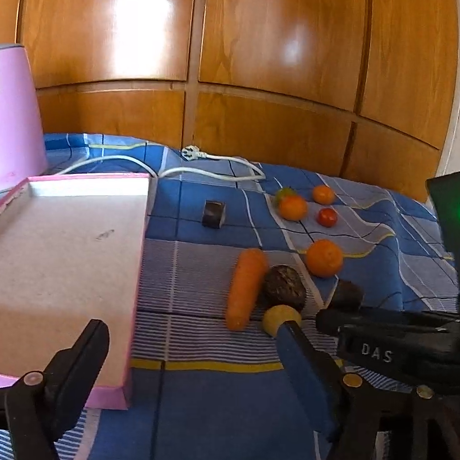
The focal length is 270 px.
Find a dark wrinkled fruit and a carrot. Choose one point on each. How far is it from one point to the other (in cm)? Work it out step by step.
Dark wrinkled fruit: at (282, 287), depth ≈ 20.2 cm
Carrot: at (252, 265), depth ≈ 22.6 cm
Offset across the image ≈ 2.5 cm
Depth offset = 22.6 - 20.2 = 2.4 cm
Total distance = √(offset across the image² + depth offset²) = √(2.5² + 2.4²) = 3.5 cm
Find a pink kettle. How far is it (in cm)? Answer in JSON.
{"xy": [5, 146], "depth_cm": 31.0}
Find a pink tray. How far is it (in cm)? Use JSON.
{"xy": [51, 261], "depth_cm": 23.2}
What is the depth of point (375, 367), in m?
0.10
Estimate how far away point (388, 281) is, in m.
0.25
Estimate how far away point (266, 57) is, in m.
0.44
